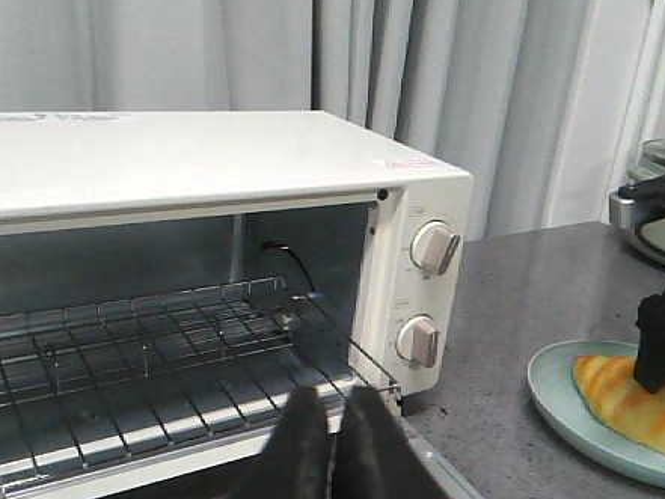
Does the camera see pixel (8,229) from a shorter distance than pixel (59,67)?
[A] No
[B] Yes
B
Give me the range from the camera to pixel (480,134).
[A] 1679 mm
[B] 292 mm
[C] 937 mm
[D] 523 mm
C
Out of pixel (400,121) and pixel (192,85), which one is the farther away?
[A] pixel (192,85)
[B] pixel (400,121)
B
Distance of pixel (468,3) from the lens?
[A] 860 mm
[B] 1238 mm
A
If I'm looking through this camera, how far away is pixel (251,235)?
[A] 661 mm
[B] 1404 mm
A
